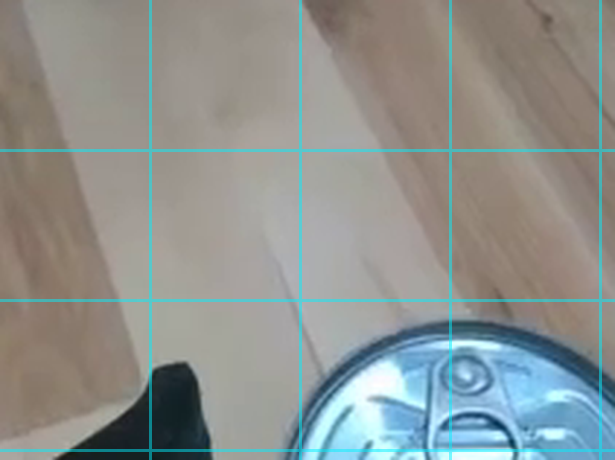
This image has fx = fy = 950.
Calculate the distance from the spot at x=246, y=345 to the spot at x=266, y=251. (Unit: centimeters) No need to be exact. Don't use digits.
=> three centimetres
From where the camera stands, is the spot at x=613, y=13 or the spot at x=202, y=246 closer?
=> the spot at x=202, y=246
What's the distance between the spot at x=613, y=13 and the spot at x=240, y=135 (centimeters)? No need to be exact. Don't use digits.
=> fourteen centimetres
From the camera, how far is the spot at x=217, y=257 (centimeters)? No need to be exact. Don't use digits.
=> twenty-six centimetres
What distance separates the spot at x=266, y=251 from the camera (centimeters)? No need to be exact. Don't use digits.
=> twenty-six centimetres
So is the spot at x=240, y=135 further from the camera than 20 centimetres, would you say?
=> yep
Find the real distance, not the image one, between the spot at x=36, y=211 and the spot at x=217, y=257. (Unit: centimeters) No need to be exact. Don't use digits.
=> five centimetres
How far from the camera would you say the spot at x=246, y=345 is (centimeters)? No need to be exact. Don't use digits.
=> twenty-five centimetres
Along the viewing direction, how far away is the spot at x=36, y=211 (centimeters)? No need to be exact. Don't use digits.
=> twenty-seven centimetres
